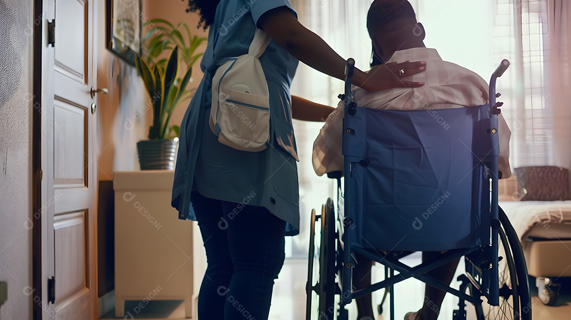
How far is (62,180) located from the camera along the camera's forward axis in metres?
1.88

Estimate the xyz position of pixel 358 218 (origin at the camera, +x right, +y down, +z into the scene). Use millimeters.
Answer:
(185, 147, 1234)

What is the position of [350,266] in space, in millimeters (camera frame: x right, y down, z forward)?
(160, 263, 1202)

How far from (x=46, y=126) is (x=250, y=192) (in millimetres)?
1037

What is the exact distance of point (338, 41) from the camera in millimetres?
3856

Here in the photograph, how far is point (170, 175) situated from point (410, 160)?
1.34 m

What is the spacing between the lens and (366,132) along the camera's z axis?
1.24 meters

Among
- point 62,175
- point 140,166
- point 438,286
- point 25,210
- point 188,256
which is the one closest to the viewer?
point 438,286

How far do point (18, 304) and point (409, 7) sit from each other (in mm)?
1460

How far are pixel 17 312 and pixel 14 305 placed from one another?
33 millimetres

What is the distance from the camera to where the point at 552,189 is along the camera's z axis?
11.7ft

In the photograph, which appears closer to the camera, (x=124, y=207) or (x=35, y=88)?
(x=35, y=88)

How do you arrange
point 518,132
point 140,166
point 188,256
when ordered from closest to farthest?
point 188,256
point 140,166
point 518,132

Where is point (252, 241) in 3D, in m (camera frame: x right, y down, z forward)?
(-0.06, 0.16, 0.96)

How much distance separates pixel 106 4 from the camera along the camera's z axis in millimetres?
2466

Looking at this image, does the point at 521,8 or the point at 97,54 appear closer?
the point at 97,54

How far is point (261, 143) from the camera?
97 centimetres

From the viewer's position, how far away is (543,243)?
2.45m

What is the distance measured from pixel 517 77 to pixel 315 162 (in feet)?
9.93

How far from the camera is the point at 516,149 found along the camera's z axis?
3809 millimetres

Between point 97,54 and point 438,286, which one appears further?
point 97,54

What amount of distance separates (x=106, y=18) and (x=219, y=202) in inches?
70.1

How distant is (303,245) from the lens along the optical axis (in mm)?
3833
